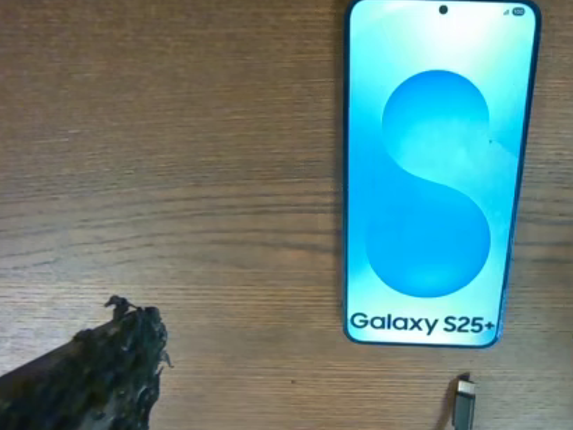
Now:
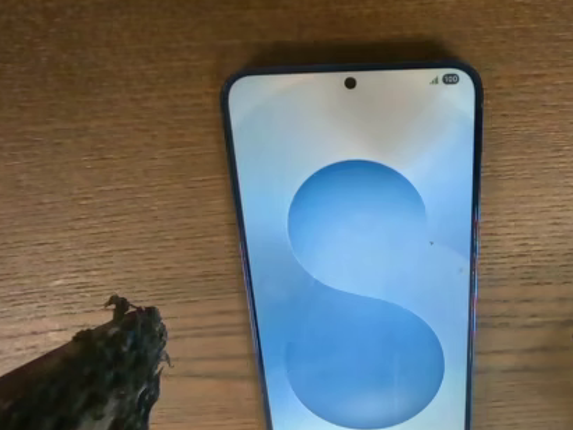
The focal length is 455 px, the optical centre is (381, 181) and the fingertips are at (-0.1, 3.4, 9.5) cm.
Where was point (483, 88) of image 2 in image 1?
[541, 21]
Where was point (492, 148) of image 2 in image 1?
[542, 73]
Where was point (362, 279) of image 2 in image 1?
[435, 169]
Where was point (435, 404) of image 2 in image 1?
[479, 278]
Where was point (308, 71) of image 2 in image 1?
out of view
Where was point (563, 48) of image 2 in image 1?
out of view
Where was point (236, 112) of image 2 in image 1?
[354, 27]
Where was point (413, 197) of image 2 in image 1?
[480, 103]
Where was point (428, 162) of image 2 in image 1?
[494, 76]
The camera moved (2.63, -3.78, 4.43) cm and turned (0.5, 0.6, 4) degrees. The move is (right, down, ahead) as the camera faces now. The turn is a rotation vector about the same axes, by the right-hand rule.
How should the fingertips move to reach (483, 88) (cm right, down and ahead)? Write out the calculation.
Same point in image 1: (541, 21)
Lens distortion: small
Without the rotation = (541, 21) rotated by (-0.5, -0.6, -4) degrees = (524, 15)
Shift in y = 15 − 88 = -73 px
Pixels from centre = 15 − 181 = -166 px
Depth = (focal length × move down − pixels from centre × move ahead) ÷ shift = (455 × (-3.78) − (-166) × 4.43) ÷ (-73) = (-1719.9 − (-735.38)) ÷ (-73) = -984.52 ÷ (-73) = 13.5 cm
Right of the camera = (x − centre x) × depth ÷ focal length = (483 − 381) × 13.5 ÷ 455 = 3.0 cm
Down from the camera = (y − centre y) × depth ÷ focal length = (88 − 181) × 13.5 ÷ 455 = -2.8 cm
Offset = (right, down, depth) − fingertips = (3.0, -2.8, 13.5) − (-0.1, 3.4, 9.5) = (3.1, -6.2, 4.0) cm
Between the fingers? no
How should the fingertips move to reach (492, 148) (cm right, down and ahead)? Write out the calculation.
Same point in image 1: (542, 73)
Lens distortion: small
Without the rotation = (542, 73) rotated by (-0.5, -0.6, -4) degrees = (529, 67)
Shift in y = 67 − 148 = -81 px
Pixels from centre = 67 − 181 = -114 px
Depth = (focal length × move down − pixels from centre × move ahead) ÷ shift = (455 × (-3.78) − (-114) × 4.43) ÷ (-81) = (-1719.9 − (-505.02)) ÷ (-81) = -1214.88 ÷ (-81) = 15.0 cm
Right of the camera = (x − centre x) × depth ÷ focal length = (492 − 381) × 15.0 ÷ 455 = 3.7 cm
Down from the camera = (y − centre y) × depth ÷ focal length = (148 − 181) × 15.0 ÷ 455 = -1.1 cm
Offset = (right, down, depth) − fingertips = (3.7, -1.1, 15.0) − (-0.1, 3.4, 9.5) = (3.8, -4.5, 5.5) cm
Between the fingers? no
